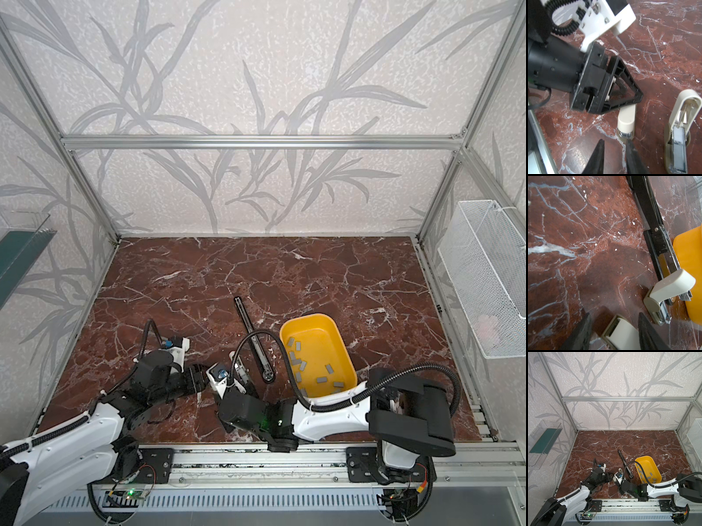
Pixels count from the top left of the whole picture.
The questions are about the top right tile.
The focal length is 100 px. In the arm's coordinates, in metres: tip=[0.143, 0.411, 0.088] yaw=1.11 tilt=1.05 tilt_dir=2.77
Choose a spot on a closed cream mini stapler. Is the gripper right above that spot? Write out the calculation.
Closed cream mini stapler: pixel (626, 119)
Going straight down, the gripper lands at: (620, 148)
Gap right in the picture ~ 0.015 m
Gap up in the picture ~ 0.026 m
Picture right, in the arm's axes = (cos(yaw), sin(yaw)) = (cos(1.11), sin(1.11)) = (0.445, 0.896)
Picture up, in the arm's axes = (-sin(yaw), cos(yaw)) = (-0.896, 0.445)
Move = gap right * picture right + gap up * picture up = 0.015 * (0.445, 0.896) + 0.026 * (-0.896, 0.445) = (-0.017, 0.025) m
Goal = tip + move = (0.143, 0.411) + (-0.017, 0.025) = (0.126, 0.436) m
Length of the move = sqrt((-0.017)**2 + 0.025**2) = 0.030 m
Lined up (within 0.02 m)? 0.030 >= 0.02, so no
